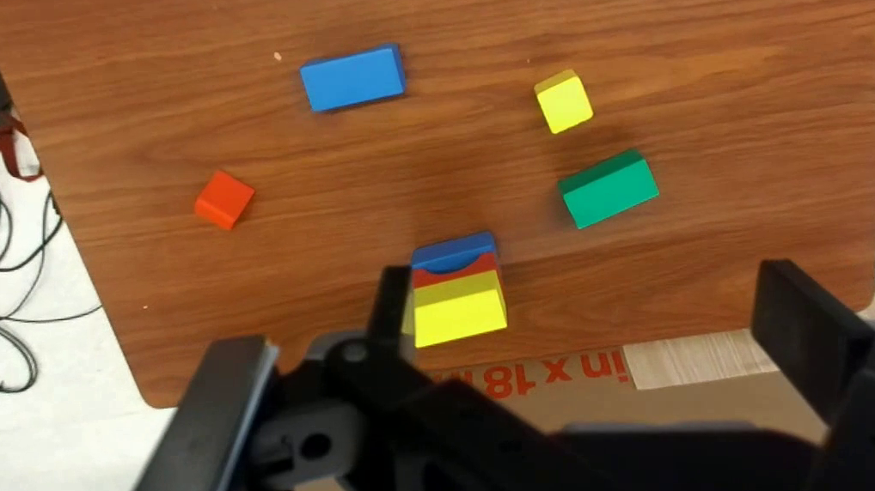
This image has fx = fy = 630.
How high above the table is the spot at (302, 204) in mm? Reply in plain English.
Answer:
It's 0 millimeters up.
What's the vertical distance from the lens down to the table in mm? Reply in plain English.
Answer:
The camera is at 427 millimeters.
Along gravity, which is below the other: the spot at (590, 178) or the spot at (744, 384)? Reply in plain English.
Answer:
The spot at (590, 178) is lower.
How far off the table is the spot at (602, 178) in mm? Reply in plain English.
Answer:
It's 26 millimeters up.
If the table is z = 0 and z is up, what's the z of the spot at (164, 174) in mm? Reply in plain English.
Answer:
It's 0 millimeters up.
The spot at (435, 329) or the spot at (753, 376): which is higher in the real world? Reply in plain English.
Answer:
The spot at (435, 329) is higher.
